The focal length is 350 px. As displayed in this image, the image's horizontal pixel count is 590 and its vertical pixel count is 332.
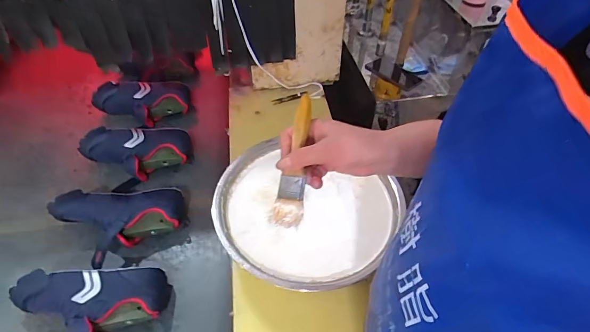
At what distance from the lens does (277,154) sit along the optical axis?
74.7 centimetres

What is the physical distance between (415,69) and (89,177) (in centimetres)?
101.5

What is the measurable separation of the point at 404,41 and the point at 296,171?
80.6 centimetres

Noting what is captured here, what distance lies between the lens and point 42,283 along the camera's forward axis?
0.601m

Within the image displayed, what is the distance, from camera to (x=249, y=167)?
2.353 ft

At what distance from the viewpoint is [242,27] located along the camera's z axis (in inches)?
34.21

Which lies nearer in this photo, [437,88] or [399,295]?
[399,295]

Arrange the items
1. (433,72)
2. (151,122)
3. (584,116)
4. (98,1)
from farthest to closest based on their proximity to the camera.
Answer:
(433,72) > (151,122) > (98,1) > (584,116)

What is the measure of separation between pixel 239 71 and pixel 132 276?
2.176ft

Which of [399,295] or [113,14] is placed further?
[113,14]

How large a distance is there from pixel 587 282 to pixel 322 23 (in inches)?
33.31

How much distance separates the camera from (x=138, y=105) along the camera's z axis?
1008mm

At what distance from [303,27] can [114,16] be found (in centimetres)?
44.7

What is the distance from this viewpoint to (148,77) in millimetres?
1209

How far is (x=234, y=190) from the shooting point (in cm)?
68.3

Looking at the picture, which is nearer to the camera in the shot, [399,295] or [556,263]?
[556,263]

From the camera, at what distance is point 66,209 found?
2.339 feet

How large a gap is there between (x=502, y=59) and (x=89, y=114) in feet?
3.755

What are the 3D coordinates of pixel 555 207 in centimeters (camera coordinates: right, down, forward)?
(12.0, 1.9, 16.2)

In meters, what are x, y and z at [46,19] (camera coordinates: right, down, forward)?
(-0.577, -0.339, 0.816)

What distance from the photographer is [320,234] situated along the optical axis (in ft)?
2.026

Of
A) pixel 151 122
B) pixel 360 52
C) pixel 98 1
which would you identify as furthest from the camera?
pixel 360 52

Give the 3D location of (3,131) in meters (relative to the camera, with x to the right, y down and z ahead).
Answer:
(-0.849, -0.100, 1.023)
